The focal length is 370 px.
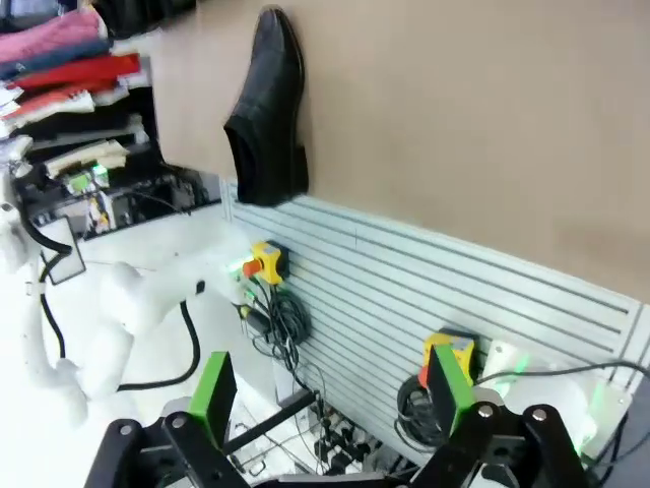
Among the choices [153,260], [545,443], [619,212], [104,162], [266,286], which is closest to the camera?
[545,443]

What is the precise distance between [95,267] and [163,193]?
2.496 metres

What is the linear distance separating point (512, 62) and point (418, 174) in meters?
0.157

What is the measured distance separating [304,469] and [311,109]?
0.930m

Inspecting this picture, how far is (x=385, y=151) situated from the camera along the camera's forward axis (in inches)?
15.89

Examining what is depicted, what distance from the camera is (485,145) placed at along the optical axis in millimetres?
314

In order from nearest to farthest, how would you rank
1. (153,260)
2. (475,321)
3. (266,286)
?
(475,321)
(266,286)
(153,260)

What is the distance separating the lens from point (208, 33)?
59.1 centimetres

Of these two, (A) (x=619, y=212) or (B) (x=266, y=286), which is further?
(B) (x=266, y=286)

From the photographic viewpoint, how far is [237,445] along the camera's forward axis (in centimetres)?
61.0

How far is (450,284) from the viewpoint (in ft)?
1.823

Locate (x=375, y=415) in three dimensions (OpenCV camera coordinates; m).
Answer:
(0.121, 0.396, 0.813)

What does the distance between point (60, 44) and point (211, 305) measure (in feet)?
5.422

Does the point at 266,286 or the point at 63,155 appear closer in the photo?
the point at 266,286

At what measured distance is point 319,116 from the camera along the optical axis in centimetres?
46.1

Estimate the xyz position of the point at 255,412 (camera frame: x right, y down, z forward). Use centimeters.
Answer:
(-21.7, 51.1, 106.5)

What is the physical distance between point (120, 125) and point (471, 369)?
1919 mm

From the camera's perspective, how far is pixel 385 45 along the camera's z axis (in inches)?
13.86

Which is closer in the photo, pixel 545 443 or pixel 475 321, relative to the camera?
pixel 545 443

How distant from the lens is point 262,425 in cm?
65.7

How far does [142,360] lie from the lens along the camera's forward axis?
1.824 m

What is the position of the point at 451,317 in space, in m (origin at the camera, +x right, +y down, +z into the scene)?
(0.208, 0.112, 0.571)

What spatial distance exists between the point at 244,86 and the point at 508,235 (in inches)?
14.48
